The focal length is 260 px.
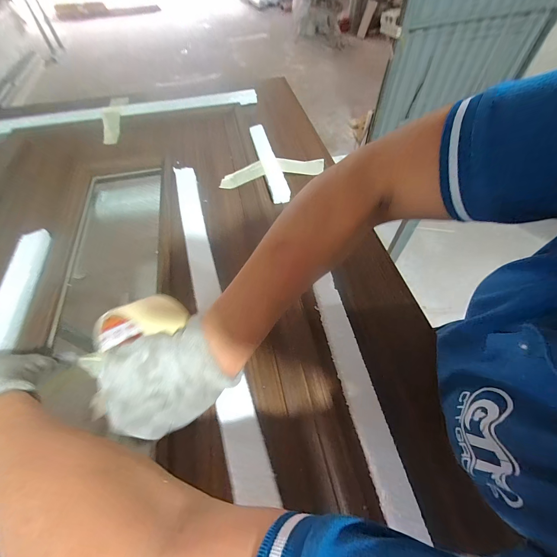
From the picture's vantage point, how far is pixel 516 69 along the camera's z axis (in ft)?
5.378

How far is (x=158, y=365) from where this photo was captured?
199 millimetres

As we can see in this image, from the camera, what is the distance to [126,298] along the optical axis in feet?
4.475

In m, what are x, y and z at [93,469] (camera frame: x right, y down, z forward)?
(-0.107, 0.111, 0.152)

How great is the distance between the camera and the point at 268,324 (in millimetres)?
215

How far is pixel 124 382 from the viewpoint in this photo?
0.194m

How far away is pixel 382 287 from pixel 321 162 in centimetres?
29.3

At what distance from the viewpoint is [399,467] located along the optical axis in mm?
237

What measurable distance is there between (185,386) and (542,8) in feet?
7.973

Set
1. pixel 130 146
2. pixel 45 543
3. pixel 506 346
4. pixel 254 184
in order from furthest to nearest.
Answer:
pixel 130 146 → pixel 254 184 → pixel 506 346 → pixel 45 543

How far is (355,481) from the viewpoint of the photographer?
0.786 feet

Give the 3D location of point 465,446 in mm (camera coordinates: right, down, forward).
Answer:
(147, 133, 207)

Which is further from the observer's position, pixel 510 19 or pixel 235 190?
pixel 510 19

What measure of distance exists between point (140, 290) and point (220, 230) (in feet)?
3.824

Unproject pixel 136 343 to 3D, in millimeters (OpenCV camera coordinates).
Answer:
(-113, 52, 210)

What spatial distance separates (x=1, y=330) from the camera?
12.50 inches

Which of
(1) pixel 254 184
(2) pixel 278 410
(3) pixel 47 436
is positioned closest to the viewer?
(3) pixel 47 436

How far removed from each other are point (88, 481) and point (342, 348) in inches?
9.28

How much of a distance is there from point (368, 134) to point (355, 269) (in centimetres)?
205.0

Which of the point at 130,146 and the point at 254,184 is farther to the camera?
the point at 130,146

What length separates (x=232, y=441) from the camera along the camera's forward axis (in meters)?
0.249

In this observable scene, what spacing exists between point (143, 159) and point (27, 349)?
0.401 metres

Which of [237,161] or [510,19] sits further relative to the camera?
[510,19]
